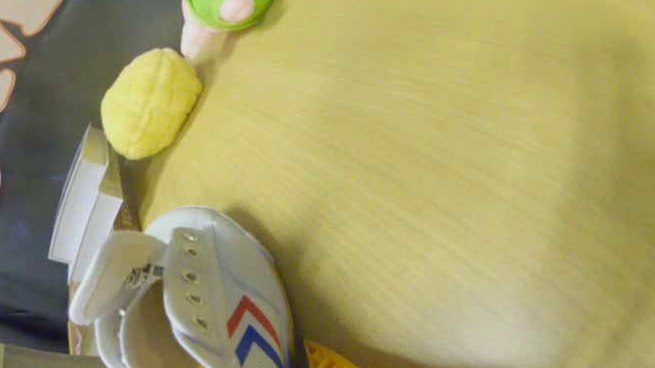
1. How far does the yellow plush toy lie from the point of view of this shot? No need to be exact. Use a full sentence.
The depth of the yellow plush toy is 15 in.
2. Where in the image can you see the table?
481,173
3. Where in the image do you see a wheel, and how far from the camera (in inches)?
I don't see the wheel anywhere in the frame.
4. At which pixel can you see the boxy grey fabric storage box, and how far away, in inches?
I can't tell, because I don't see any boxy grey fabric storage box.
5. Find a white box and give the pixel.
88,208
